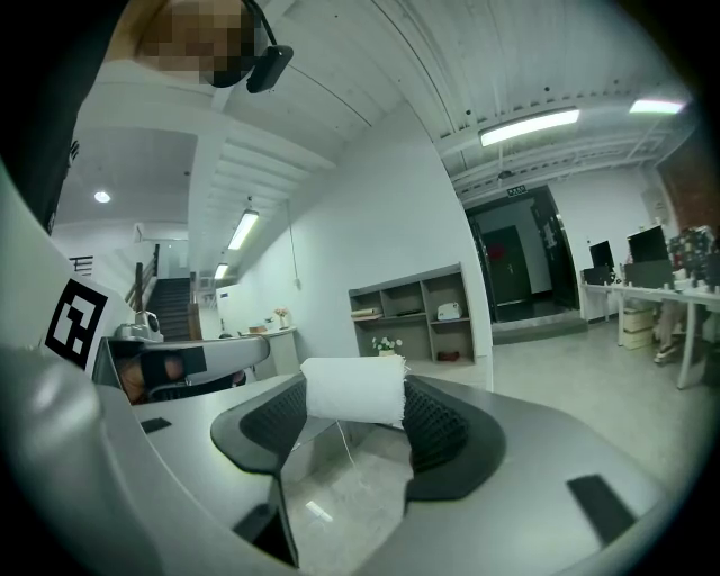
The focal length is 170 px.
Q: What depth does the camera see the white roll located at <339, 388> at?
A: roughly 0.09m
